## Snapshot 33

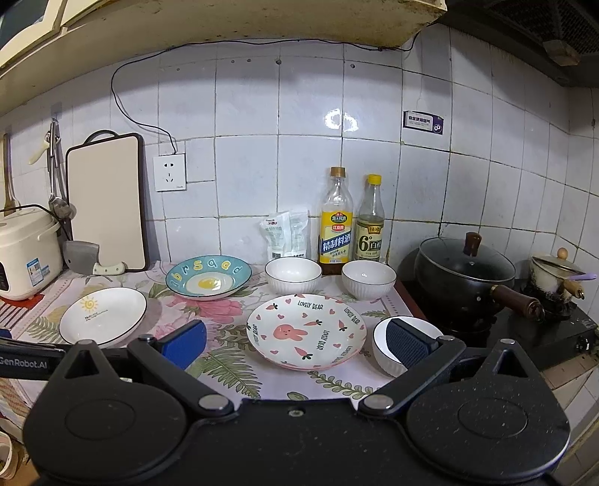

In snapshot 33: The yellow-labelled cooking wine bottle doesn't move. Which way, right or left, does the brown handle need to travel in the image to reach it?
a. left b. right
a.
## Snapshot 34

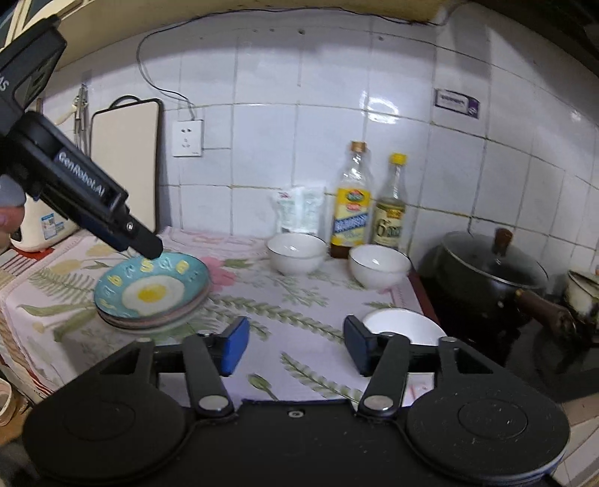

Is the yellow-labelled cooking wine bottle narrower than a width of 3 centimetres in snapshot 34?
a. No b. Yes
a.
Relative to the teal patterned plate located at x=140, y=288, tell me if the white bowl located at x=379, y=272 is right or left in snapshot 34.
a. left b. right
b.
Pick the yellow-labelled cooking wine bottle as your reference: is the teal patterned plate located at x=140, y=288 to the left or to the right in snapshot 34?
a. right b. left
b.
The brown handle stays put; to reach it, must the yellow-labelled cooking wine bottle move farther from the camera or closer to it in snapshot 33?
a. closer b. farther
a.
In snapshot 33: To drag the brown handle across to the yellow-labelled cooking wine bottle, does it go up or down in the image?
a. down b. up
b.
